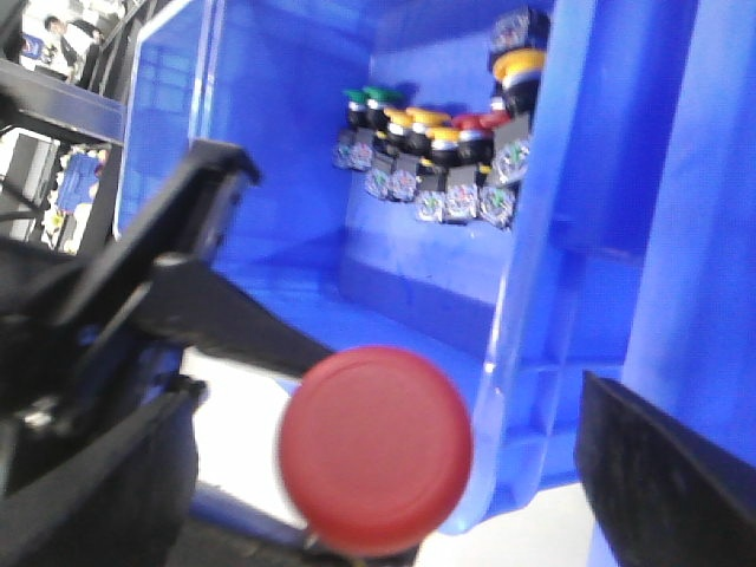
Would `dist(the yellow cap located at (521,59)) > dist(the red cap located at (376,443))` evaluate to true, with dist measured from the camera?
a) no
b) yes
b
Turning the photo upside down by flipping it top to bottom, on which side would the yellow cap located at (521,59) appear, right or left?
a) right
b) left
a
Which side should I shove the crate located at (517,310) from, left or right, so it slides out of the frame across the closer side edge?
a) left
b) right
a
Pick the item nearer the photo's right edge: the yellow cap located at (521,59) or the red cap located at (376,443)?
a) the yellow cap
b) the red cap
a
